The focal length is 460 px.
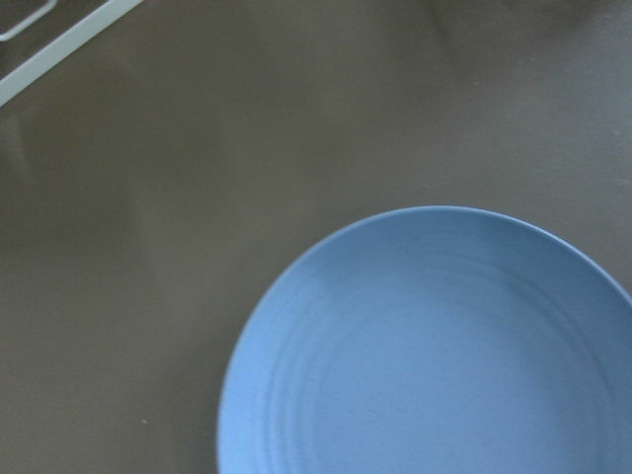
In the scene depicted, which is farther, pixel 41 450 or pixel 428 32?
pixel 428 32

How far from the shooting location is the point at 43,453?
23.9cm

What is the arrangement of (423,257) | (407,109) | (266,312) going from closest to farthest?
1. (266,312)
2. (423,257)
3. (407,109)

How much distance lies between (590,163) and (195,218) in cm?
23.3

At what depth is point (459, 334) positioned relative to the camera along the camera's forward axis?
25.0 cm

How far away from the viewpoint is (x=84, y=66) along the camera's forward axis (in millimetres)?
278

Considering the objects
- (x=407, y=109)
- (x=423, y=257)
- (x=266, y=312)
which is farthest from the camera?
(x=407, y=109)

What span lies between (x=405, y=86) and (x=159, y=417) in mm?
234

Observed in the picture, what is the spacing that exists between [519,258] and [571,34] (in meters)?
0.15

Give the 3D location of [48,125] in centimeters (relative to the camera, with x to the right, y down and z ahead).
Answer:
(-15.8, -6.7, 27.1)

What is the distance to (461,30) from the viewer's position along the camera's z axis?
0.936ft

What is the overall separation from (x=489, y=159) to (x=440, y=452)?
165 mm

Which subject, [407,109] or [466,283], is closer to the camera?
[466,283]

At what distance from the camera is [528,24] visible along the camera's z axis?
0.939 ft

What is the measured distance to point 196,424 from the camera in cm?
24.3

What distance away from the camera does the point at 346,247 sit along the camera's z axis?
0.24 meters

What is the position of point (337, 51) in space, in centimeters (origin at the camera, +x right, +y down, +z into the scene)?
(1.3, -11.5, 28.1)

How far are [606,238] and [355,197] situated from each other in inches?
5.77

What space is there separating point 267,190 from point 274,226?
22 millimetres

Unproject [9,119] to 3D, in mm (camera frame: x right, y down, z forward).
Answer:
(-182, -71, 272)

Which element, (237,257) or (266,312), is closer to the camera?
(266,312)

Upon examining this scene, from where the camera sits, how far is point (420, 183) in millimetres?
268

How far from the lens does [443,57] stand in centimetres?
28.1
